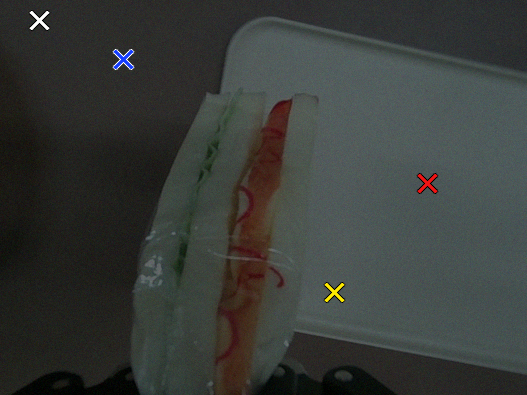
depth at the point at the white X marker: 330 mm.
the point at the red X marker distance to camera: 352 mm.
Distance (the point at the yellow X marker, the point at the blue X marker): 278 mm.
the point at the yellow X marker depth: 379 mm.
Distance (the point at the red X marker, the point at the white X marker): 353 mm.
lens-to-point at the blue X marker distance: 336 mm.
